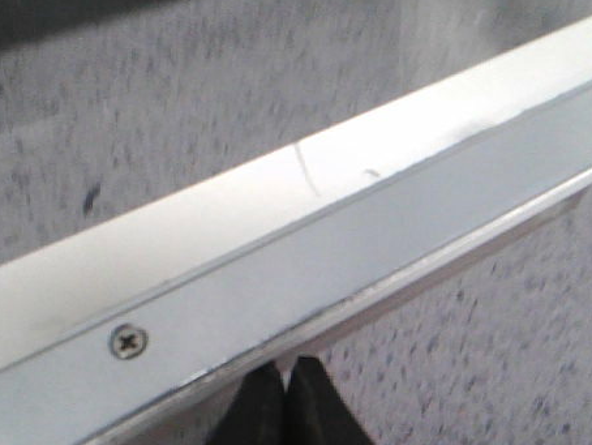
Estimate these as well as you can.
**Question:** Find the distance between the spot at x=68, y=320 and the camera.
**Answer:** 10.1 centimeters

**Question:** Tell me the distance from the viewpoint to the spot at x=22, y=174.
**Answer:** 19.7 centimeters

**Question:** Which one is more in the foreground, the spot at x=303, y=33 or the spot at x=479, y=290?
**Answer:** the spot at x=479, y=290

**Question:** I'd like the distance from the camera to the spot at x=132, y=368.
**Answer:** 9.8 centimeters

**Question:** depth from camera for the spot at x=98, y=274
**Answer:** 10.7 centimeters

